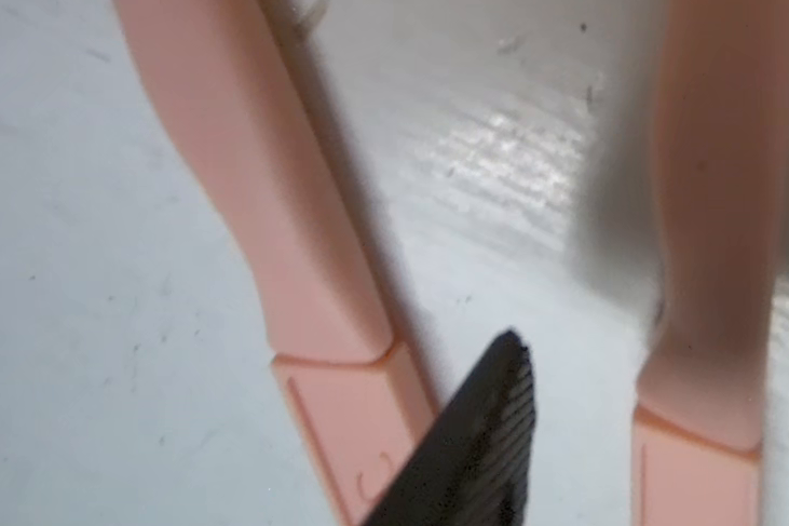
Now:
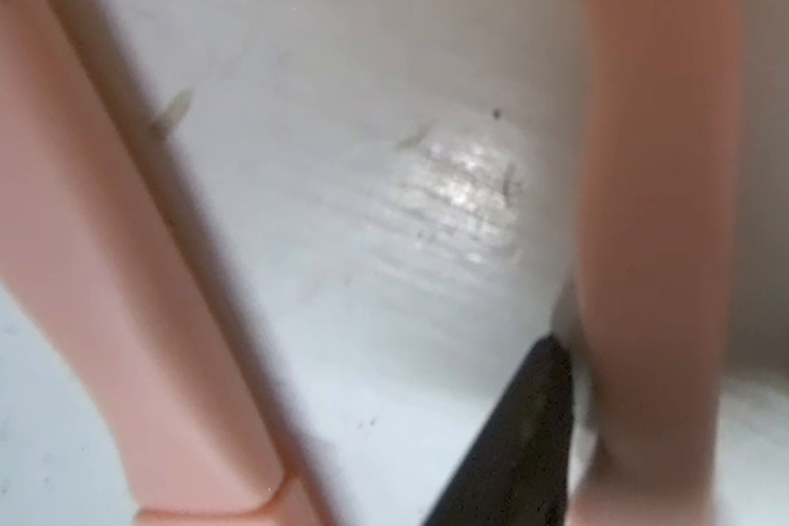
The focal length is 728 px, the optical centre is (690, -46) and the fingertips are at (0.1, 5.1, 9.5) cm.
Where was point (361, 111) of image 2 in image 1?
[468, 21]
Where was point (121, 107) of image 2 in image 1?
[273, 10]
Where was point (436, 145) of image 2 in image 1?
[531, 53]
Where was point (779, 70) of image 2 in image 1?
out of view
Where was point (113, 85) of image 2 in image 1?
out of view
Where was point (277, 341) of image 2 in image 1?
[391, 223]
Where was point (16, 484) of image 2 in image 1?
[173, 334]
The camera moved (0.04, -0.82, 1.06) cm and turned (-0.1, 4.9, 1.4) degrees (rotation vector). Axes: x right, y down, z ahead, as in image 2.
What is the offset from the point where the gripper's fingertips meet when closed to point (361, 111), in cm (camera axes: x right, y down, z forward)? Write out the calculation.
In image 1: (468, 21)
Lens distortion: small
With the camera's turn undone = (468, 21) rotated by (0.1, -4.9, -1.4) degrees = (400, 28)
Disparity in y = 28 - 111 = -83 px
Pixels from centre = 28 - (-46) = 74 px
Depth = (focal length * move down - pixels from centre * move ahead) / disparity = (728 * (-0.82) - 74 * 1.06) / (-83) = (-596.96 - 78.44) / (-83) = -675.4 / (-83) = 8.1 cm
Right of the camera ≈ -3.7 cm
Down from the camera ≈ 1.6 cm
From the fingertips = (right, down, depth) - fingertips = (-3.7, 1.6, 8.1) - (0.1, 5.1, 9.5) = (-3.8, -3.5, -1.4) cm
Is that point where the fingertips would close? no
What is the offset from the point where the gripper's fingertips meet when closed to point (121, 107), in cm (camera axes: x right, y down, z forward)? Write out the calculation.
In image 1: (273, 10)
Lens distortion: small
With the camera's turn undone = (273, 10) rotated by (0.1, -4.9, -1.4) degrees = (188, 23)
Disparity in y = 23 - 107 = -84 px
Pixels from centre = 23 - (-46) = 69 px
Depth = (focal length * move down - pixels from centre * move ahead) / disparity = (728 * (-0.82) - 69 * 1.06) / (-84) = (-596.96 - 73.14) / (-84) = -670.1 / (-84) = 8.0 cm
Right of the camera = (x - centre x) * depth / focal length = (121 - 690) * 8.0 / 728 = -6.3 cm
Down from the camera = (y - centre y) * depth / focal length = (107 - (-46)) * 8.0 / 728 = 1.7 cm
From the fingertips = (right, down, depth) - fingertips = (-6.3, 1.7, 8.0) - (0.1, 5.1, 9.5) = (-6.4, -3.4, -1.5) cm
Is that point where the fingertips would close? no
